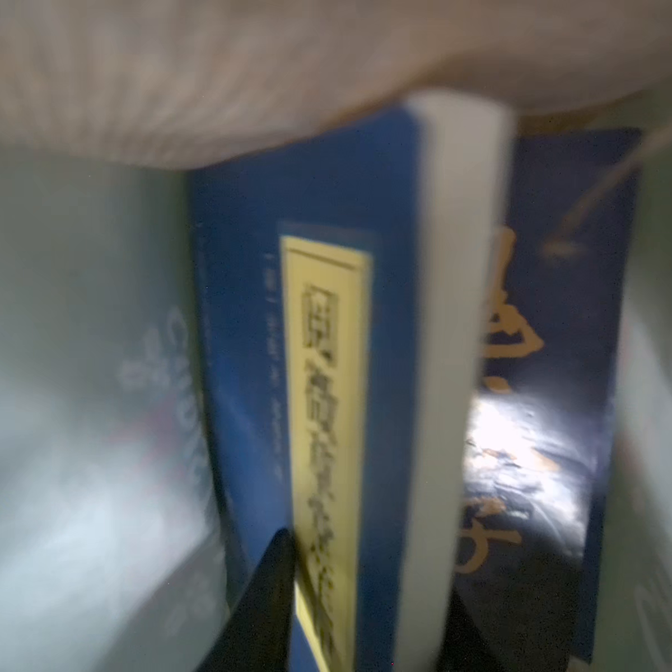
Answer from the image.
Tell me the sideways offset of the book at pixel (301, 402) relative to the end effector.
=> 0.3in left.
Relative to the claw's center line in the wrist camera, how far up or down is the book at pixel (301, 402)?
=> 1.8in up.
